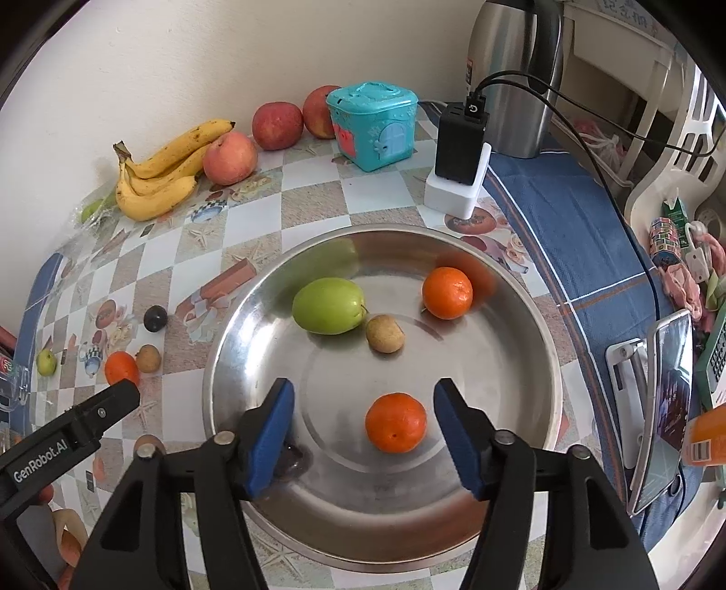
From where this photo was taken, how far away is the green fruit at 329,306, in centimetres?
Roughly 17.9 centimetres from the viewpoint.
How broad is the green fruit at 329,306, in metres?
0.052 metres or so.
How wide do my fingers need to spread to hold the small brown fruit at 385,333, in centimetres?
2.4 centimetres, roughly.
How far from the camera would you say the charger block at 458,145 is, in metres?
Somewhere near 0.187 metres.
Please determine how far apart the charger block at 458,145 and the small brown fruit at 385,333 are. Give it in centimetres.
My estimate is 16.3 centimetres.
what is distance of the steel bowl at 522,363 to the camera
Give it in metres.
Estimated at 0.166 metres.
